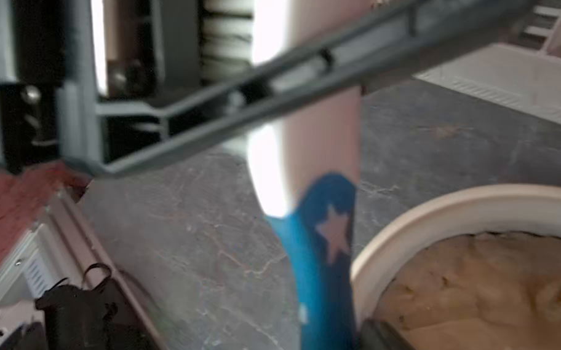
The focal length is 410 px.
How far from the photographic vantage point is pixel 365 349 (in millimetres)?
103

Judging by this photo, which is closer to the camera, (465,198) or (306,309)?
(306,309)

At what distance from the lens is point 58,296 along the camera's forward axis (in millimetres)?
390

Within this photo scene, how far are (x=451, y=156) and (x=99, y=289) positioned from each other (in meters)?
0.45

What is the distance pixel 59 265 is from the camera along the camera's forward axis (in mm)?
598

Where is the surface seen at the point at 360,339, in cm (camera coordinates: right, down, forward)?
(1.7, 3.4, 10.5)

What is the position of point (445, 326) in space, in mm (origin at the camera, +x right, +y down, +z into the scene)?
(98, 85, 298)

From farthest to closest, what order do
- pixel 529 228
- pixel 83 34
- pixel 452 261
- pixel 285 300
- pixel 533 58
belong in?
pixel 285 300
pixel 533 58
pixel 452 261
pixel 529 228
pixel 83 34

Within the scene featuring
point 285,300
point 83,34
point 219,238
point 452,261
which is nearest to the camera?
point 83,34

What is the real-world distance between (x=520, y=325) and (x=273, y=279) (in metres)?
0.24

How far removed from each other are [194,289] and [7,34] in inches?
18.05

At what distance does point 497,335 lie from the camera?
28.5 centimetres

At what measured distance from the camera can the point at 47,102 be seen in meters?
0.08

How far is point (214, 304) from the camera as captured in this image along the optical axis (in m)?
0.48

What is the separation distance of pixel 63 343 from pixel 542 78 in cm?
46.4

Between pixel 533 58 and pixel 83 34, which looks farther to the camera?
pixel 533 58

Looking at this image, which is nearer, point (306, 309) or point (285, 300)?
point (306, 309)

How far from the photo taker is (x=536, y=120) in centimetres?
43.2

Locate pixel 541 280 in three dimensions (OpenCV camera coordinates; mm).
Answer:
(147, 54, 288)

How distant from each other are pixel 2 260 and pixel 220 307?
460 millimetres

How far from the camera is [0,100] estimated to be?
0.08m

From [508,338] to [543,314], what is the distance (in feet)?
0.08

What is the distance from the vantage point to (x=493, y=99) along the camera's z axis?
0.45 m
